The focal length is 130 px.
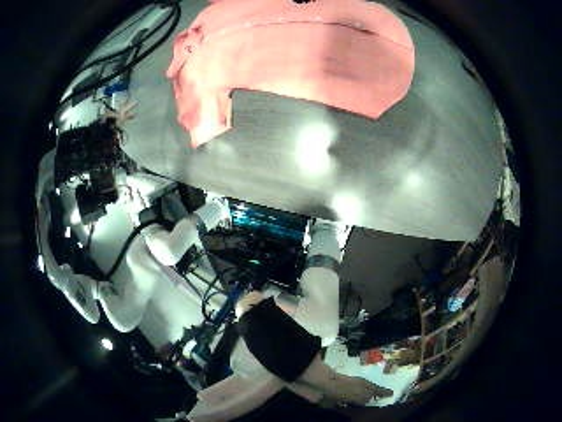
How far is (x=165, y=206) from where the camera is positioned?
1362 mm

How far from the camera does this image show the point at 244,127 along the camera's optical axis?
0.266 metres

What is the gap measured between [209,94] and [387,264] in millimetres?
1961

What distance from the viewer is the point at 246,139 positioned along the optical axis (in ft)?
0.918

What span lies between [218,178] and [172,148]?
245mm

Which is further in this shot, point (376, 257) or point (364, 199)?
point (376, 257)

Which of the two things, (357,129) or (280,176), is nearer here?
(357,129)

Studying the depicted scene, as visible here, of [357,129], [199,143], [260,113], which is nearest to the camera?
[357,129]

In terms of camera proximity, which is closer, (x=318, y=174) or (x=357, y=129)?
(x=357, y=129)

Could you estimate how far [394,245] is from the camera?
1.046 metres

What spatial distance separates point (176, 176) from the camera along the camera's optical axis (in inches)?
17.55

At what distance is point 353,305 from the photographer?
175.4 centimetres

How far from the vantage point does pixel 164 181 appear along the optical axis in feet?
4.836

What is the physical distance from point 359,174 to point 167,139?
0.616 meters

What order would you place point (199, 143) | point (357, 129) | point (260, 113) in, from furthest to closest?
point (199, 143) → point (260, 113) → point (357, 129)

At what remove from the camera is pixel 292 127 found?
234mm

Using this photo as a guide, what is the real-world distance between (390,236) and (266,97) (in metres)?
1.499

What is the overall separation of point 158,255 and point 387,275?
6.903ft

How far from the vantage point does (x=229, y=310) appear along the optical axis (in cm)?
59.0

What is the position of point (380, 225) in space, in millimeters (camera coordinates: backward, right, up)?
(-260, 245, -43)

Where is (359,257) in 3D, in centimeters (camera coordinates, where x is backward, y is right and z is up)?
(-127.4, 92.5, -55.8)

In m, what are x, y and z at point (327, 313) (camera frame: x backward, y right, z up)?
(-0.188, 0.092, -0.191)

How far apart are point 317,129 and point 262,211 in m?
0.340
